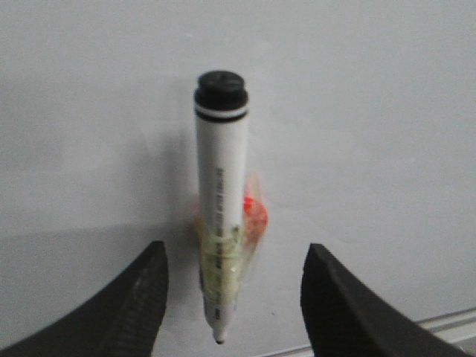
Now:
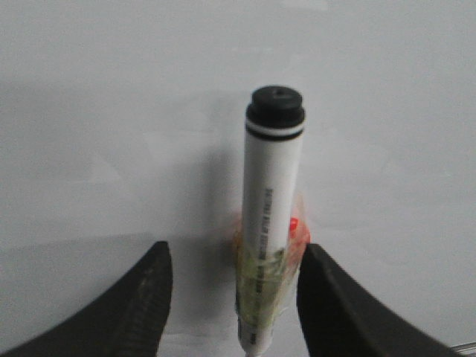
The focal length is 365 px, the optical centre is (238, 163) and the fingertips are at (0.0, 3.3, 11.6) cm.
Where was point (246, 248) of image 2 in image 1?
[205, 228]
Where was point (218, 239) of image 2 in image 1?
[179, 222]
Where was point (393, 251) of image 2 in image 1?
[351, 232]
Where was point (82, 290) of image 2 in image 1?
[56, 280]
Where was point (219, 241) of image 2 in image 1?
[180, 223]
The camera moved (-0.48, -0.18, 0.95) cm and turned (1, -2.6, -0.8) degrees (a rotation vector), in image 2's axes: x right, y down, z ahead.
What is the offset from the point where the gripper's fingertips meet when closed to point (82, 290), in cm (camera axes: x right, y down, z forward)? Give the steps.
Match in image 1: (56, 280)
Lens distortion: small, but there's too little parallax to triangulate reliably
Estimated depth ≈ 13.5 cm
Right of the camera = (x - centre x) · depth / focal length = (82 - 238) · 13.5 / 365 = -5.8 cm
Down from the camera = (y - centre y) · depth / focal length = (290 - 163) · 13.5 / 365 = 4.7 cm
From the fingertips = (right, down, depth) - fingertips = (-5.8, 4.7, 13.5) - (0.0, 3.3, 11.6) = (-5.8, 1.4, 1.9) cm
Is that point where the fingertips would close? no
